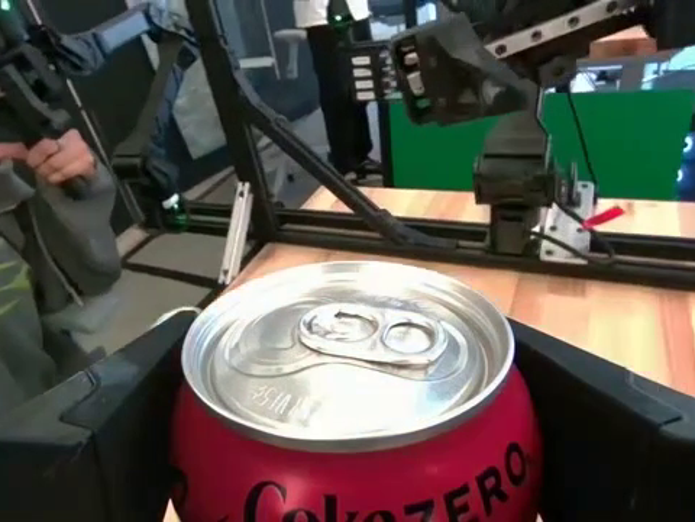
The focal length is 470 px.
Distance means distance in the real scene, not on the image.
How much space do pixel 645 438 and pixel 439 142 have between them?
1643 mm

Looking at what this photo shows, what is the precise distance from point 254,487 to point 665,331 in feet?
1.786

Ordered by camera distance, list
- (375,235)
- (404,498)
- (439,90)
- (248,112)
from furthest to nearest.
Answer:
(375,235) → (248,112) → (439,90) → (404,498)

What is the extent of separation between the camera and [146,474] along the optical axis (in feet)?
0.240

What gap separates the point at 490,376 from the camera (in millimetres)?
76

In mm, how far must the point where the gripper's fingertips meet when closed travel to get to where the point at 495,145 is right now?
490

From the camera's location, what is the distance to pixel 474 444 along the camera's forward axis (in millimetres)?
69

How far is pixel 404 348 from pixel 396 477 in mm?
21

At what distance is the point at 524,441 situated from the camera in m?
0.076

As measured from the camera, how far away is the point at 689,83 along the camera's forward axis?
5.953 ft

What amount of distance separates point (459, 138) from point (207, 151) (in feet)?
5.867

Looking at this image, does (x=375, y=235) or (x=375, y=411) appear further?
(x=375, y=235)

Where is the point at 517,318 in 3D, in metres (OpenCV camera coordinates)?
(0.189, 0.064, 0.544)

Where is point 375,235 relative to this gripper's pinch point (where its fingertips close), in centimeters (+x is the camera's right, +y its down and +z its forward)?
(4.0, -5.6, 59.7)

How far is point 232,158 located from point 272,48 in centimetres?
210.6

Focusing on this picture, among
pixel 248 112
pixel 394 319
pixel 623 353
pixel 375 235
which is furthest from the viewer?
pixel 375 235

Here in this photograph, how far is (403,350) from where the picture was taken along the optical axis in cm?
7.9

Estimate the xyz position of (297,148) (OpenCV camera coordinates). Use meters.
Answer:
(-0.068, -0.151, 0.625)

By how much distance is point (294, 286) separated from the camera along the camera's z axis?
0.095 meters

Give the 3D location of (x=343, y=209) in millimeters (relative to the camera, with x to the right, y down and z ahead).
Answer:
(-8, -89, 812)

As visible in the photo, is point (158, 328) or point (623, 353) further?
point (623, 353)

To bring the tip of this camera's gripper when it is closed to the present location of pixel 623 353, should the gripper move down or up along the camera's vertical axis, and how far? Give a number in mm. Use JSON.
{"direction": "down", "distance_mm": 72}

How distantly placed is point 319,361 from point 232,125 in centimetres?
61.0

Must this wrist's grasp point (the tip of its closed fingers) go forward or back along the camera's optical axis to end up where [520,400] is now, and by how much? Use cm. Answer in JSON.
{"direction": "back", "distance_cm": 3.1}

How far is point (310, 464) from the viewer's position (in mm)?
63

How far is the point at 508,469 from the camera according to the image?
72 mm

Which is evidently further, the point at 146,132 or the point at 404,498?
the point at 146,132
